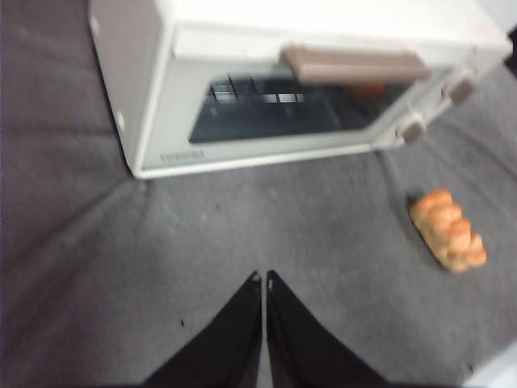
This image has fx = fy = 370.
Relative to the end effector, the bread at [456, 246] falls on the right.
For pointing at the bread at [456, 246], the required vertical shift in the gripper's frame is down.
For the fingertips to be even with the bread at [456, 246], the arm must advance 28.2 cm.
